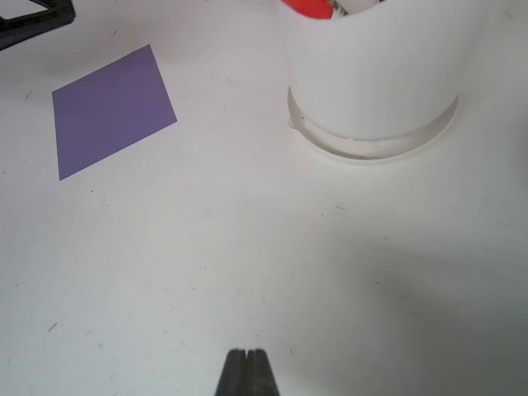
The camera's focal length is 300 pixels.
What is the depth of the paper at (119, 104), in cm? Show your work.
Actual size ≈ 11.8 cm
Opposite edges: (56, 136), (163, 83)
Size in the image = √((163 − 56)² + (136 − 83)²) = 119 px
Depth = focal length × actual size ÷ size in the image = 300 × 11.8 ÷ 119 = 29.7 cm
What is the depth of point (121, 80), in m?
0.311
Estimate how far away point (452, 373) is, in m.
0.154
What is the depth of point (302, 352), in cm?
17.2
